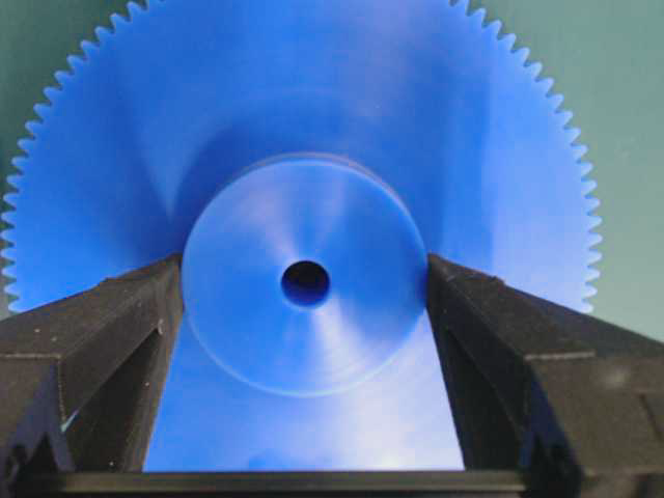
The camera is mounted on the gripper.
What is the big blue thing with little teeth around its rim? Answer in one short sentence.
It is a blue gear with a raised round centre that has a hole in it.
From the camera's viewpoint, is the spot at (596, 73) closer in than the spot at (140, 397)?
nope
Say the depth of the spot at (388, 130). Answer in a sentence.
It's about 14.8 cm away.
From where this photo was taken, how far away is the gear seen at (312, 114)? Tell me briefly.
Roughly 16.4 cm from the viewpoint.
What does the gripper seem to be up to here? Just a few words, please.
Gripping or handling a gear
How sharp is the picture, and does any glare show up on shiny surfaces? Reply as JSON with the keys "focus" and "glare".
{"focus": "somewhat soft", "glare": true}
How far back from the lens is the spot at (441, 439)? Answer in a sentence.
Its depth is about 18.2 cm.
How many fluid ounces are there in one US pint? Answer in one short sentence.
One US pint is 16 US fluid ounces.
